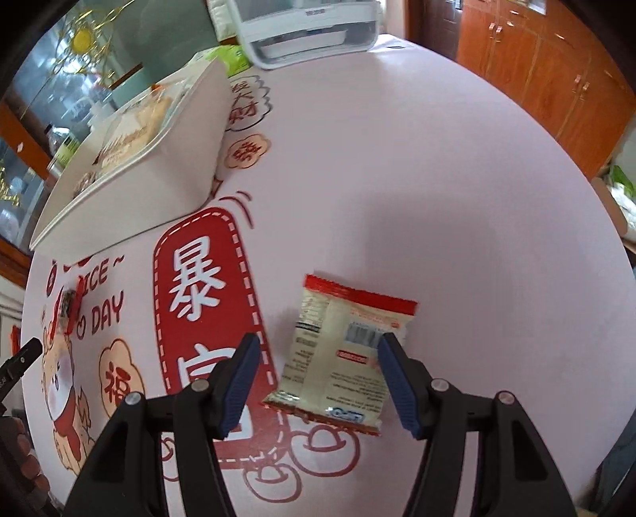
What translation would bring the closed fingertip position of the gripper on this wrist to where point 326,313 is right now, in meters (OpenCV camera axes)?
(0.003, -0.014, 0.007)

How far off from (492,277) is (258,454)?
0.20 meters

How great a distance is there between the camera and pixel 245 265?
0.558 feet

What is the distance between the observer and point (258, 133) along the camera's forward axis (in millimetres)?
232

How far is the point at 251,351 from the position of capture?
0.10 meters

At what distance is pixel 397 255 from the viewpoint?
15.5cm

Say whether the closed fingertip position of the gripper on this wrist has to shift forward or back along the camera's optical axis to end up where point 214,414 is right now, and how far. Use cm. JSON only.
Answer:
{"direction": "back", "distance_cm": 6.5}

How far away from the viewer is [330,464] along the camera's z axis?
0.369 feet

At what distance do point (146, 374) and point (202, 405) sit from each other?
0.453ft

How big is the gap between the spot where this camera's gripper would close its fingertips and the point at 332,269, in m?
0.05

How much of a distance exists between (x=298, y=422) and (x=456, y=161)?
242mm

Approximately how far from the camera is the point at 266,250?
6.77 inches

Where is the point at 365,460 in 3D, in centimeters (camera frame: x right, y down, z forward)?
(2.8, 11.0, 11.1)

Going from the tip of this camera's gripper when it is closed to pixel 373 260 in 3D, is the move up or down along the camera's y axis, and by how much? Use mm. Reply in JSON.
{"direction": "up", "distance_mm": 45}

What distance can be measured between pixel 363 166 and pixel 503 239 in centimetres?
13.0

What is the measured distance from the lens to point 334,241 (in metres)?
0.17

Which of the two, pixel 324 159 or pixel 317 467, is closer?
pixel 317 467

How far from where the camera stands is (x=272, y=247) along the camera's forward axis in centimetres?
17.2

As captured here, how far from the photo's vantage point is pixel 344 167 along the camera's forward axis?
0.19m

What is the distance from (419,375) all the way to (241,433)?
11.7 cm

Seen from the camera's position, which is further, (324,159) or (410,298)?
(324,159)

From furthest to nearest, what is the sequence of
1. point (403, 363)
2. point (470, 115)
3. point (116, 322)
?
point (470, 115)
point (116, 322)
point (403, 363)

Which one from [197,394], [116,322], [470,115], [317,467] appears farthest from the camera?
[470,115]

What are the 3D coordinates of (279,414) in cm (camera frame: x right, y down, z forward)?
(-2.4, 8.6, 13.0)

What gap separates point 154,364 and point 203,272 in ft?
0.29

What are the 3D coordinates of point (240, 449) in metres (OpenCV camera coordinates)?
(-0.051, 0.115, 0.121)

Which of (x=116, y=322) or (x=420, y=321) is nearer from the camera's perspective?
(x=420, y=321)
